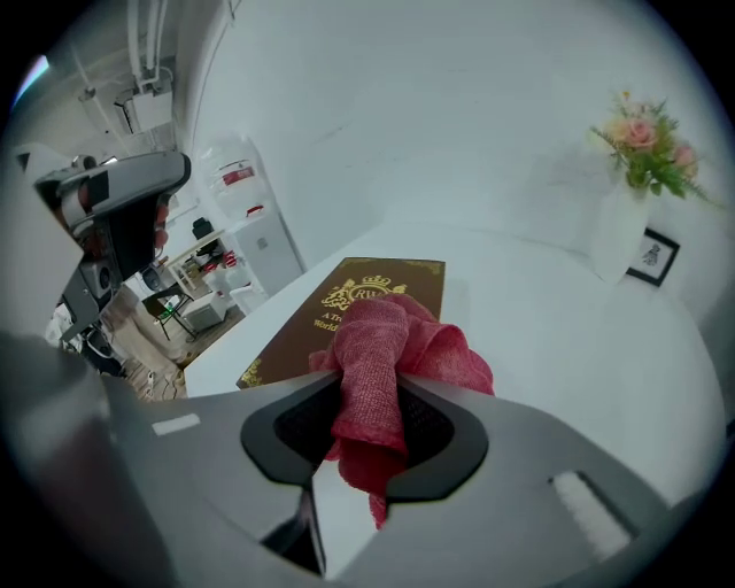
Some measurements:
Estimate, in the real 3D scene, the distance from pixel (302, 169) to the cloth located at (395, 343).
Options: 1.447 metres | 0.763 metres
0.763 metres

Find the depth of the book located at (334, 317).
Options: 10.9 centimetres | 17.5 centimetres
17.5 centimetres

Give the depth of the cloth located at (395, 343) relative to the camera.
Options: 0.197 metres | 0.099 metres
0.099 metres

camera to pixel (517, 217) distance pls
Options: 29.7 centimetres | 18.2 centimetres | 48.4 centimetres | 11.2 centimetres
29.7 centimetres

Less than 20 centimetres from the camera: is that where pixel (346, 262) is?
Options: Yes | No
No

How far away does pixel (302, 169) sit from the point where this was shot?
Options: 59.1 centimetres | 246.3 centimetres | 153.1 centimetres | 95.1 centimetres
59.1 centimetres

